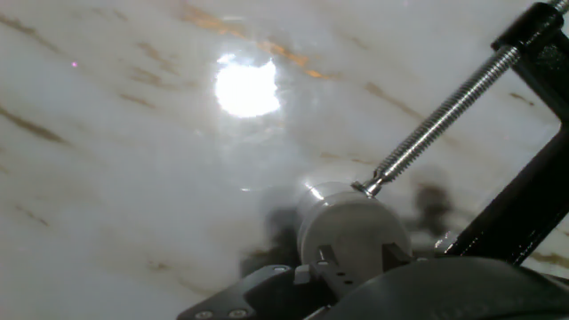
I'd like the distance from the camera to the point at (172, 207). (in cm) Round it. Approx. 30 cm.
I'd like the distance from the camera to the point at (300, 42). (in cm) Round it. Approx. 30 cm.
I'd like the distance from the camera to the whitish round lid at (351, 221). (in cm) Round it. Approx. 21 cm.
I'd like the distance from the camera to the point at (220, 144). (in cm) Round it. Approx. 30 cm.
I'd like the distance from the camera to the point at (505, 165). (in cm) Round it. Approx. 32 cm.
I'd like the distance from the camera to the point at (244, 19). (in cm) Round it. Approx. 30 cm.
